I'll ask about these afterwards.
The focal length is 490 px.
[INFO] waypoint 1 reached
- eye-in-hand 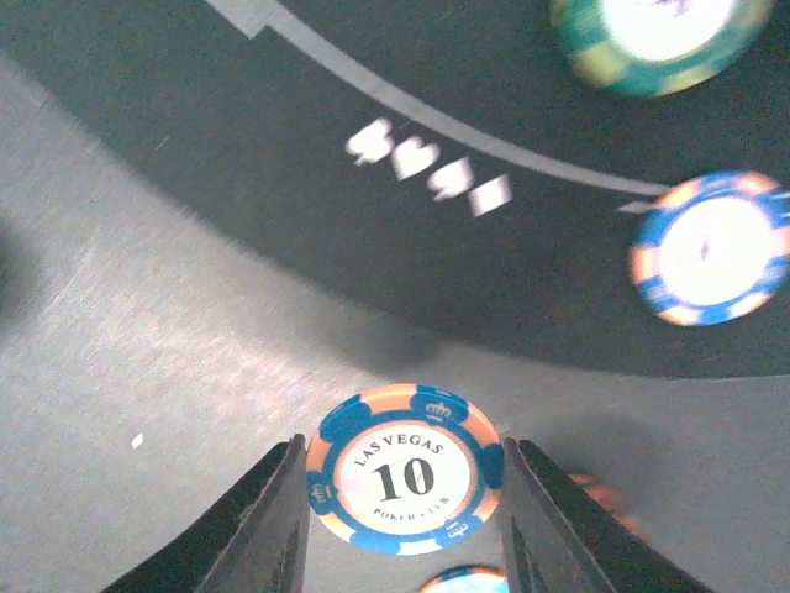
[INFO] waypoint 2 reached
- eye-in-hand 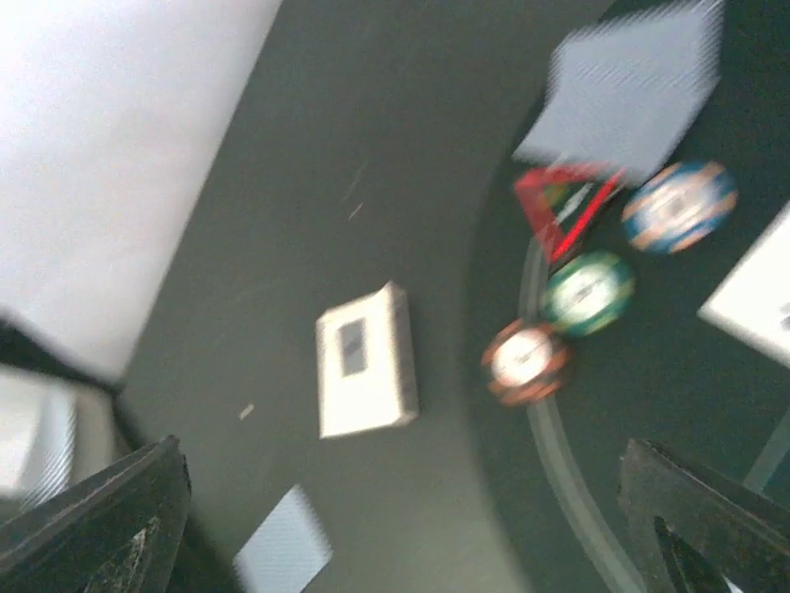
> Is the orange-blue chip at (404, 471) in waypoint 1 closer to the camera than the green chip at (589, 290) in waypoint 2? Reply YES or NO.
YES
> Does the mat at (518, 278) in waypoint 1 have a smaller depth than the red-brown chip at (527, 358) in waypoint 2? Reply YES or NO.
YES
